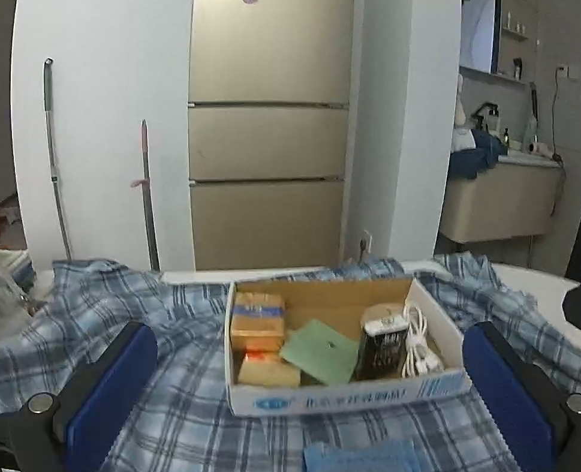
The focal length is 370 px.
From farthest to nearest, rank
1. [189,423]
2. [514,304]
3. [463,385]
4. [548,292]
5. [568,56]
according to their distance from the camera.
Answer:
1. [568,56]
2. [548,292]
3. [514,304]
4. [463,385]
5. [189,423]

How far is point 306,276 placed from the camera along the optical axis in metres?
0.564

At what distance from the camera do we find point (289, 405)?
297 millimetres

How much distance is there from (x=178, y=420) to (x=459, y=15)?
5.170 feet

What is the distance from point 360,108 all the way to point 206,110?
87.4cm

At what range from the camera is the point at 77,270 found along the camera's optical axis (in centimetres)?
44.1

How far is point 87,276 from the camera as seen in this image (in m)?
0.429

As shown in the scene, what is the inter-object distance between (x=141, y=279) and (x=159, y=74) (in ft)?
4.157

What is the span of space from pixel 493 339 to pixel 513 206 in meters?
1.785

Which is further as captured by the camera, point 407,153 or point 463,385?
point 407,153

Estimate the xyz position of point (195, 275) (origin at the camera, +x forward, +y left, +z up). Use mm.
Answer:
(556, 146, -62)

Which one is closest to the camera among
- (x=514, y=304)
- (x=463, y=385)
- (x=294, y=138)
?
(x=463, y=385)

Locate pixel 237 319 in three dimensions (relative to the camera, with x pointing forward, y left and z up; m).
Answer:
(0.369, 0.055, -0.086)

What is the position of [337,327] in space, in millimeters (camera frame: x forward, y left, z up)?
(436, -57, -112)

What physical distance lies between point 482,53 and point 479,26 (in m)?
0.176

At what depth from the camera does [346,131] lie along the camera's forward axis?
1191 mm

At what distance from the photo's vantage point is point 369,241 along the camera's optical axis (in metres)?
1.685

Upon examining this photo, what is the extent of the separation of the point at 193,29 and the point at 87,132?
80.8cm

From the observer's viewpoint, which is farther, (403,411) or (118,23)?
(118,23)

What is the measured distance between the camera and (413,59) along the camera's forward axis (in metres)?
1.220

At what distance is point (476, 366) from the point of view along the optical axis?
3.75 inches

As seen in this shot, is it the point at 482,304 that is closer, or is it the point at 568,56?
the point at 482,304

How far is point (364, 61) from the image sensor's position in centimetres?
158.1
